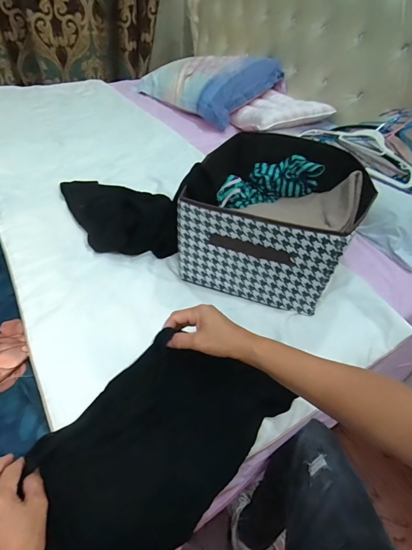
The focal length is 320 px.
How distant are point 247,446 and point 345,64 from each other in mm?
1080

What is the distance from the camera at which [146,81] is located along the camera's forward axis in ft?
4.768

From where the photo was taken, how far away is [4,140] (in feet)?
3.359

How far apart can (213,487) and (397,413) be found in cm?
27.9

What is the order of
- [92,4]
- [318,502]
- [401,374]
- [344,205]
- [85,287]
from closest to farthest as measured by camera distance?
[318,502]
[85,287]
[344,205]
[401,374]
[92,4]

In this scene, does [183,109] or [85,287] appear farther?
[183,109]

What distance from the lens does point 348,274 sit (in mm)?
663

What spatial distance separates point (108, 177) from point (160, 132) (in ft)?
1.011

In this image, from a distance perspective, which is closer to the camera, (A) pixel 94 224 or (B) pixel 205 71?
(A) pixel 94 224

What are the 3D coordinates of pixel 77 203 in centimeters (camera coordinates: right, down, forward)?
(-31.9, -17.8, 80.3)

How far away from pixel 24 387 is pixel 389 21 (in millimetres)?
1149

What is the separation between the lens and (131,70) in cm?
173.0

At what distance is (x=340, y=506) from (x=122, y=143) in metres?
1.061

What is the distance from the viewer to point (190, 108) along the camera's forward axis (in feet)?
4.180

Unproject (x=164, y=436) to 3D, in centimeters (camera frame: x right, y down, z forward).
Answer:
(-5.9, 22.6, 45.5)

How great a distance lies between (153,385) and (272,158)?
64.0cm

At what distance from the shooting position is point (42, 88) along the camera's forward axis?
1.394m

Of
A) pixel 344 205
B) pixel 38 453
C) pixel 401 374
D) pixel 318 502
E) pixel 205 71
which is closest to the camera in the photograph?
pixel 38 453

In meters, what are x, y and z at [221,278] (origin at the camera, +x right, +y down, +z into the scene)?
(0.031, 0.007, 0.644)

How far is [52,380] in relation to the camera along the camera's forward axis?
490mm

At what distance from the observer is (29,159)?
3.130 ft

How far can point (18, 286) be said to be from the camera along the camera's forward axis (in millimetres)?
614

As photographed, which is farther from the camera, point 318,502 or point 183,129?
point 183,129
